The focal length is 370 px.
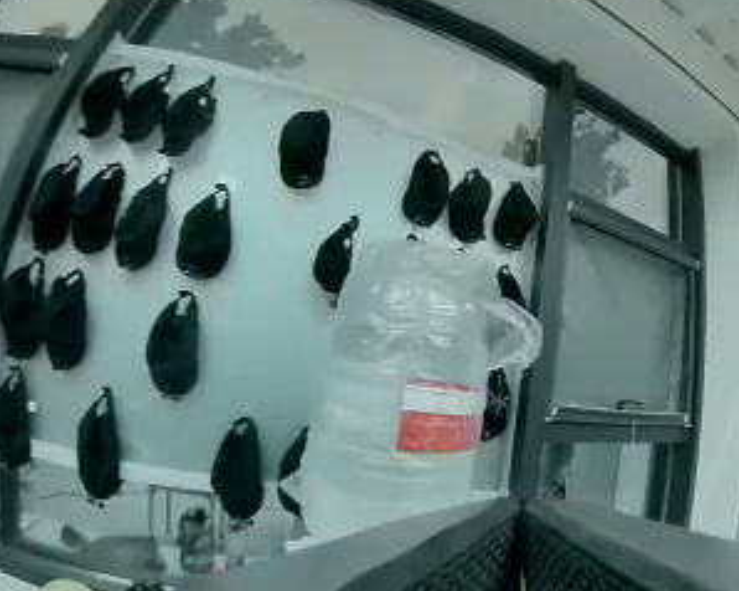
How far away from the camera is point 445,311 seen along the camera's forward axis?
520 mm

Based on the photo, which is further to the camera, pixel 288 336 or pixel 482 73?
pixel 482 73

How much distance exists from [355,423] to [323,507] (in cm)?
13.6

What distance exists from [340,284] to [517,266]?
61.0 centimetres

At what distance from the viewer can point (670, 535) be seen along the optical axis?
0.193ft

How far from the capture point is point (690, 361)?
4.041 ft

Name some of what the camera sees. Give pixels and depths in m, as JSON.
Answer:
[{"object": "bottle", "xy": [422, 391], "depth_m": 0.494}]

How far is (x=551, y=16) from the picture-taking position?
117.9 cm

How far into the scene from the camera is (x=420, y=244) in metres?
0.554

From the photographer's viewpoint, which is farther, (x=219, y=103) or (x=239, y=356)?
(x=219, y=103)

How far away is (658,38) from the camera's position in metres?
1.111

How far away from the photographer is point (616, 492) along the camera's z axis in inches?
49.78

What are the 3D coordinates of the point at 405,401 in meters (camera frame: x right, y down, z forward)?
(0.043, 0.140, 0.492)

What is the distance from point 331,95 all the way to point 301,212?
42.4 centimetres

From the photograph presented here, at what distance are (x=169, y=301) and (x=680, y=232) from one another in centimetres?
217.1

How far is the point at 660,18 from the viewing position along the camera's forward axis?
1094 millimetres

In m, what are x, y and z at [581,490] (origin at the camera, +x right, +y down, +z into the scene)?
(0.814, 0.818, 1.239)
